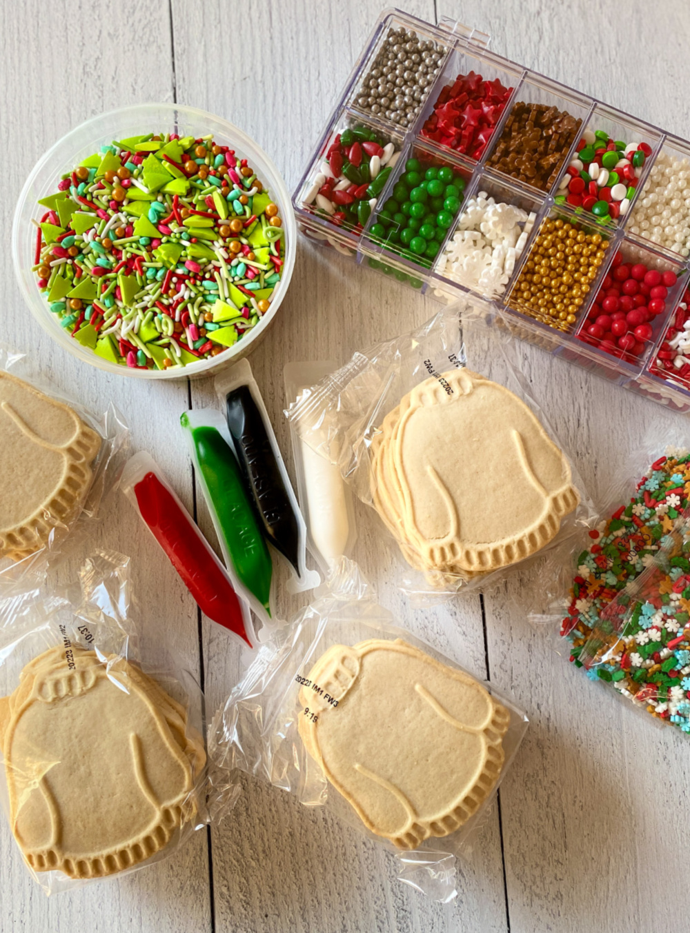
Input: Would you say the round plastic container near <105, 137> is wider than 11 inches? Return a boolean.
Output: False
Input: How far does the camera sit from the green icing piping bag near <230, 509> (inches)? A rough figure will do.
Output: Approximately 19 inches.
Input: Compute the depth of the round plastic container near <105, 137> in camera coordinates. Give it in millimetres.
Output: Approximately 493 millimetres.
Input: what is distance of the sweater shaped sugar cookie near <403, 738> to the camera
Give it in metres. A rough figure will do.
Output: Around 0.45 metres.
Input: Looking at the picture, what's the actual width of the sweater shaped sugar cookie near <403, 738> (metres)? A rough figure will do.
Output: 0.08 metres wide.
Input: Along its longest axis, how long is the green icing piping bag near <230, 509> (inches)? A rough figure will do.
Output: Looks like 4 inches.
